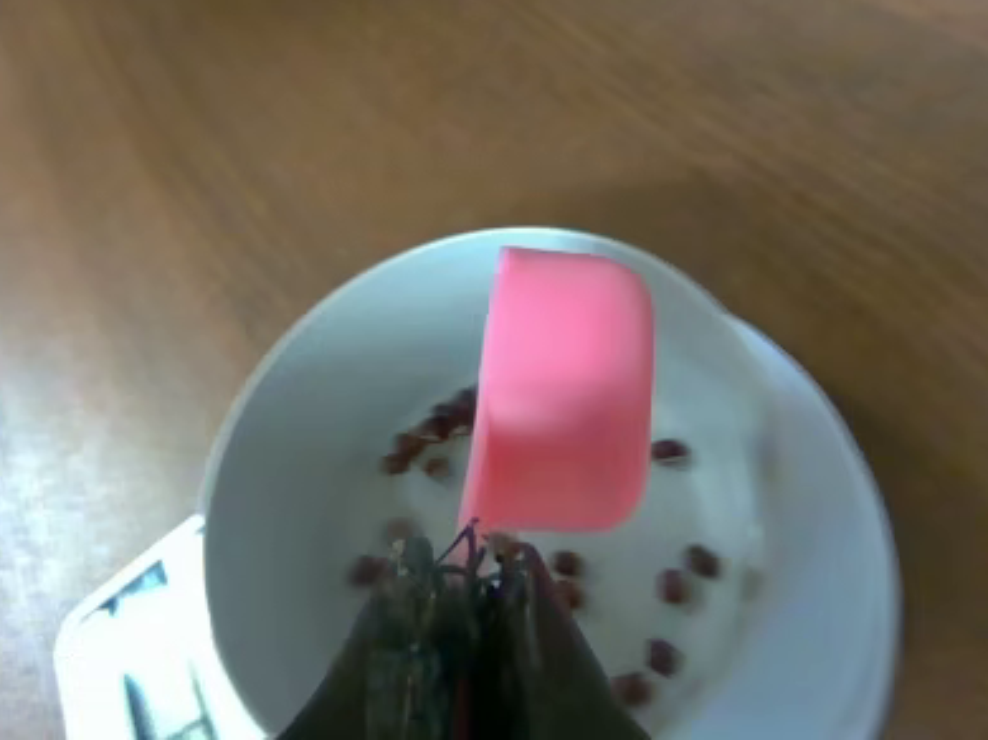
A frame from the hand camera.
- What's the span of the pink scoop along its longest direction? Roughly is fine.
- 0.04 metres
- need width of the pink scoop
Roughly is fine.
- 0.02 metres
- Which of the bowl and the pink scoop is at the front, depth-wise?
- the pink scoop
